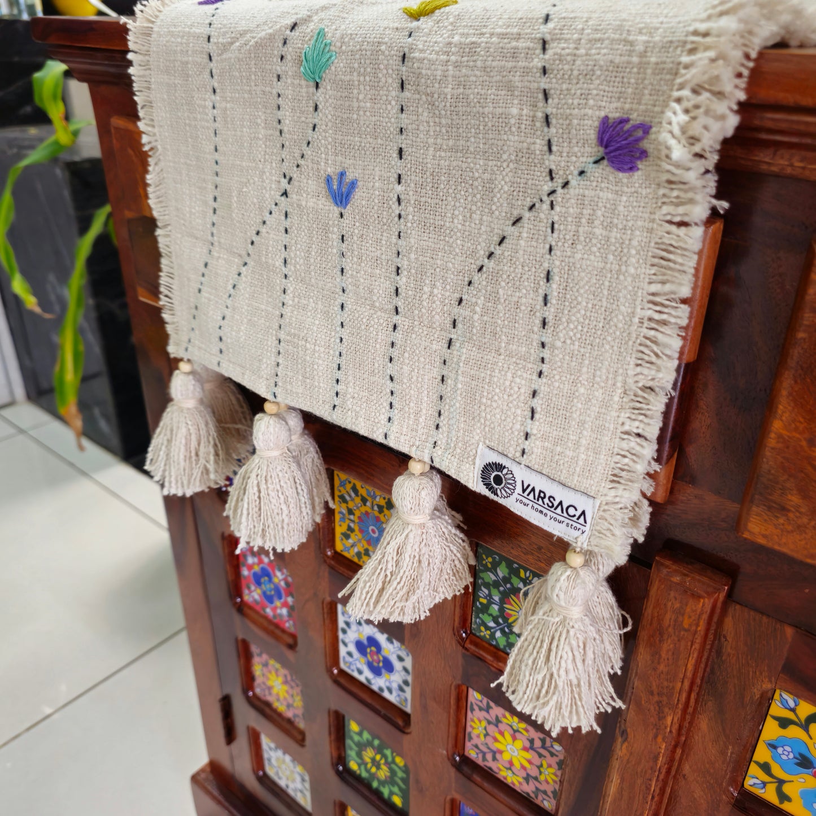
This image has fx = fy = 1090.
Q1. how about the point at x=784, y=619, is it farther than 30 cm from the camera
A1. yep

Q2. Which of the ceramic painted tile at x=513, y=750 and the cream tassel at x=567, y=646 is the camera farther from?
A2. the ceramic painted tile

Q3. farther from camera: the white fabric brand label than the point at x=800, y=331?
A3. yep

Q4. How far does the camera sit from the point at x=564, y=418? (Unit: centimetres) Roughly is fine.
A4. ~49 cm

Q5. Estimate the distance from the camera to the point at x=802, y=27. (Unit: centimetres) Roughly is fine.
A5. ~42 cm

